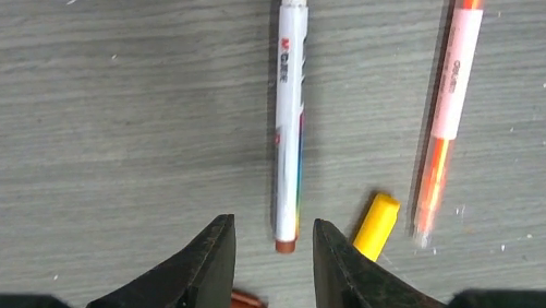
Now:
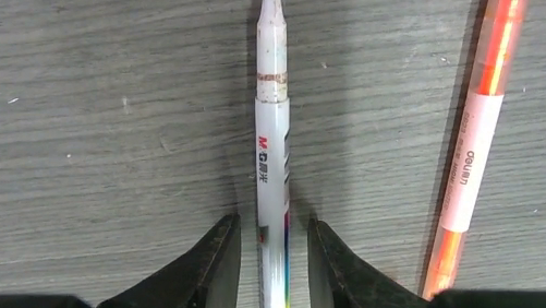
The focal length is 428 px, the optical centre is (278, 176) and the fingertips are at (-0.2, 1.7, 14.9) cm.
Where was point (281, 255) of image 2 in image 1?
[295, 154]
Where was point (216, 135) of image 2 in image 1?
[242, 43]
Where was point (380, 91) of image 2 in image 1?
[382, 9]
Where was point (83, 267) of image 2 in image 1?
[114, 171]
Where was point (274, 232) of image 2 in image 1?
[290, 131]
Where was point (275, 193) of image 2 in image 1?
[292, 93]
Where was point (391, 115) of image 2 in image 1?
[391, 31]
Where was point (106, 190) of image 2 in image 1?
[143, 92]
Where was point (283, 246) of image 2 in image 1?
[297, 148]
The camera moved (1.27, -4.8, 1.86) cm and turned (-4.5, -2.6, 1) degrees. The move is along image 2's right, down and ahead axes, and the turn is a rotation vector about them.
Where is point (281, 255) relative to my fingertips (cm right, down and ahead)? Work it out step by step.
In image 1: (295, 154)
Lens distortion: small
Corrected for the turn = (295, 154) rotated by (4.5, 2.6, -1) degrees = (314, 120)
Shift in y = 120 - 255 = -135 px
Pixels from centre = 120 - 176 = -56 px
Depth = (focal length * move down - pixels from centre * move ahead) / shift = (428 * (-4.8) - (-56) * 1.86) / (-135) = (-2054.4 - (-104.16)) / (-135) = -1950.24 / (-135) = 14.4 cm
Right of the camera = (x - centre x) * depth / focal length = (281 - 278) * 14.4 / 428 = 0.1 cm
Down from the camera = (y - centre y) * depth / focal length = (255 - 176) * 14.4 / 428 = 2.7 cm
From the fingertips = (right, down, depth) - fingertips = (0.1, 2.7, 14.4) - (-0.2, 1.7, 14.9) = (0.3, 1.0, -0.5) cm
Between the fingers? yes
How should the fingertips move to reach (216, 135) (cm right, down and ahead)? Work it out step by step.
In image 1: (242, 43)
Lens distortion: small
Corrected for the turn = (242, 43) rotated by (4.5, 2.6, -1) degrees = (258, 6)
Shift in y = 6 - 135 = -129 px
Pixels from centre = 6 - 176 = -170 px
Depth = (focal length * move down - pixels from centre * move ahead) / shift = (428 * (-4.8) - (-170) * 1.86) / (-129) = (-2054.4 - (-316.2)) / (-129) = -1738.2 / (-129) = 13.5 cm
Right of the camera = (x - centre x) * depth / focal length = (216 - 278) * 13.5 / 428 = -2.0 cm
Down from the camera = (y - centre y) * depth / focal length = (135 - 176) * 13.5 / 428 = -1.3 cm
From the fingertips = (right, down, depth) - fingertips = (-2.0, -1.3, 13.5) - (-0.2, 1.7, 14.9) = (-1.8, -3.0, -1.4) cm
Between the fingers? no
